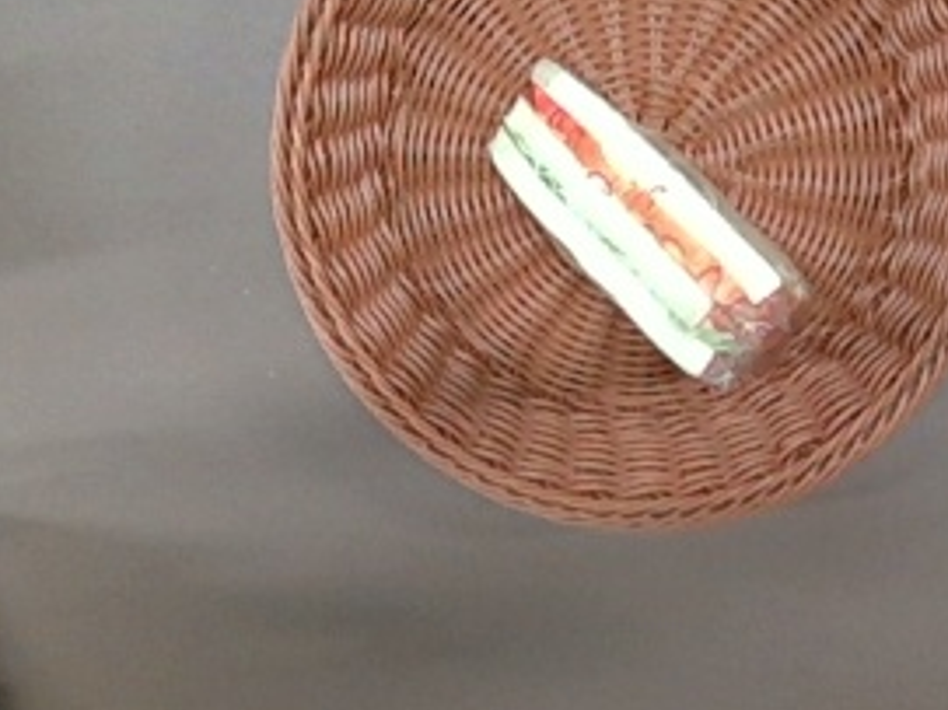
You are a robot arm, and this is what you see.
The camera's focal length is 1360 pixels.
What gripper opening do I need for the sandwich?
=> It's about 0.052 m across.
In this picture, how far from the camera is the basket?
=> The basket sits about 0.551 m away.
Between the basket at (757,43) and the sandwich at (645,222), what's the distance?
=> Close to 0.111 m.
Let me know the depth of the sandwich.
=> Roughly 0.496 m.
